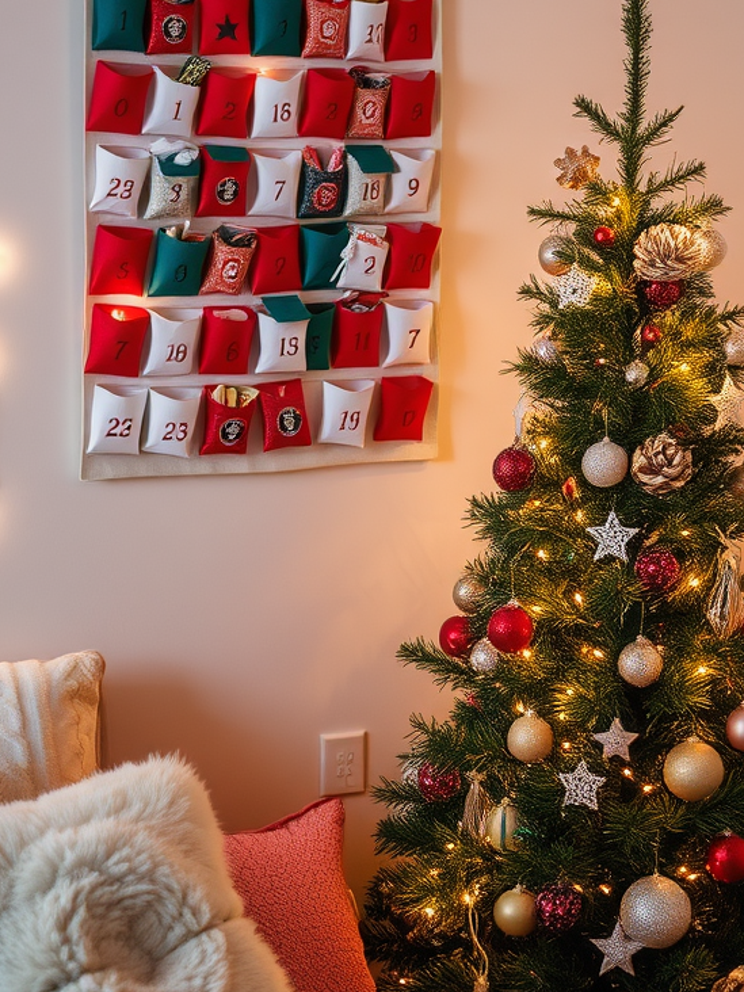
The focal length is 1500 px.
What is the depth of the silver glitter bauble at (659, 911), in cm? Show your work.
Edges: (656, 873), (656, 948)
Actual size ≈ 9.8 cm
Apparent size = 948 - 873 = 75 px
Distance = focal length * actual size / apparent size = 1500 * 9.8 / 75 = 196.0 cm
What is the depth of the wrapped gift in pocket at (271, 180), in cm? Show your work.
Edges: (289, 150), (289, 219)
Actual size ≈ 10.7 cm
Apparent size = 219 - 150 = 69 px
Distance = focal length * actual size / apparent size = 1500 * 10.7 / 69 = 232.6 cm
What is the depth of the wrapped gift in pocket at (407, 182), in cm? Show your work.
Edges: (416, 149), (416, 213)
Actual size ≈ 10.2 cm
Apparent size = 213 - 149 = 64 px
Distance = focal length * actual size / apparent size = 1500 * 10.2 / 64 = 239.1 cm
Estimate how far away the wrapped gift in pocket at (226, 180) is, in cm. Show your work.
Edges: (223, 145), (223, 217)
Actual size ≈ 10.9 cm
Apparent size = 217 - 145 = 72 px
Distance = focal length * actual size / apparent size = 1500 * 10.9 / 72 = 227.1 cm
